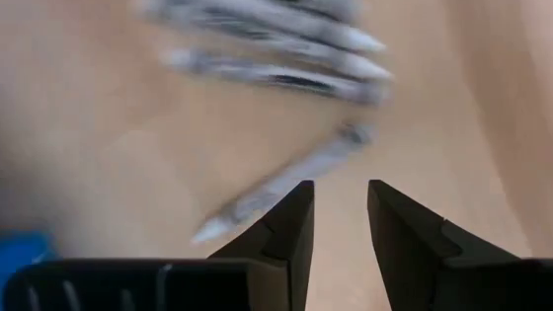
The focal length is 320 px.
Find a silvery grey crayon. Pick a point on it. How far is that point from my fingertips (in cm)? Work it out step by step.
Where the fingertips would meet: at (346, 190), depth ≈ 10.9 cm
Silvery grey crayon: at (194, 60), depth ≈ 12.7 cm
Ahead = object depth − fingertip depth = 12.7 − 10.9 = 1.8 cm
Right of the fingertips ≈ -5.9 cm
Down from the fingertips ≈ -4.8 cm
Straight-line distance = √(ahead² + right² + down²) = √(1.8² + (-5.9)² + (-4.8)²) = 7.8 cm
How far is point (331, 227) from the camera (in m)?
0.148
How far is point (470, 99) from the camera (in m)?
0.133
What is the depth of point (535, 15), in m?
0.125
